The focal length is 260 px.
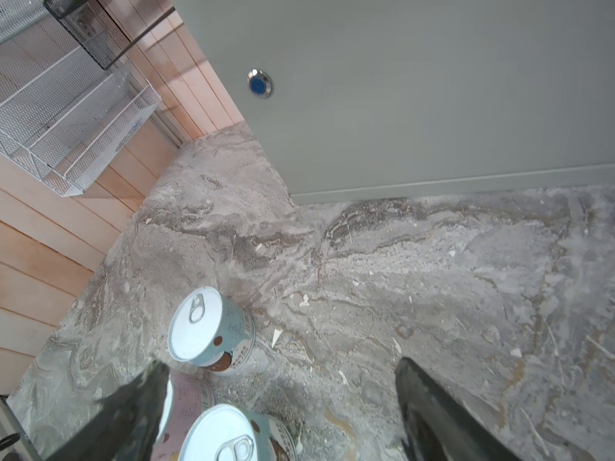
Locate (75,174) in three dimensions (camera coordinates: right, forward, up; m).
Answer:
(-0.506, 0.506, 0.114)

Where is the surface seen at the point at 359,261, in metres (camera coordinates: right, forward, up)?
(0.056, 0.299, -0.032)

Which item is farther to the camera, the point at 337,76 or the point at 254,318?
the point at 254,318

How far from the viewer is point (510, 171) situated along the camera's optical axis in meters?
0.261

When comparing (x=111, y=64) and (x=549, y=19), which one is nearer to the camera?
(x=549, y=19)

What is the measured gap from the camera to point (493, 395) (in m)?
0.199

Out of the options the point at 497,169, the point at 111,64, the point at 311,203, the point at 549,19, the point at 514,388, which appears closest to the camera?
the point at 549,19

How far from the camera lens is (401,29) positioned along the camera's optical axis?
18.9cm

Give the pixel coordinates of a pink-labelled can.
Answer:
(187, 403)

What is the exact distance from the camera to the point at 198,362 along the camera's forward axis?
24.7 centimetres

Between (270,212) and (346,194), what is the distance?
0.133 metres

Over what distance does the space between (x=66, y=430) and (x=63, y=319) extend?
26.7cm

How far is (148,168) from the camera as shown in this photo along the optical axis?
752 millimetres

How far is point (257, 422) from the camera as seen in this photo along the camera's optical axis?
20.2 cm

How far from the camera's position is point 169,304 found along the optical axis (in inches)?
15.37

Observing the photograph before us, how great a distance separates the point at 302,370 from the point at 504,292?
0.186m

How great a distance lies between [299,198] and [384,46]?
0.694 feet

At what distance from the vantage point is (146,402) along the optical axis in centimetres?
7.4
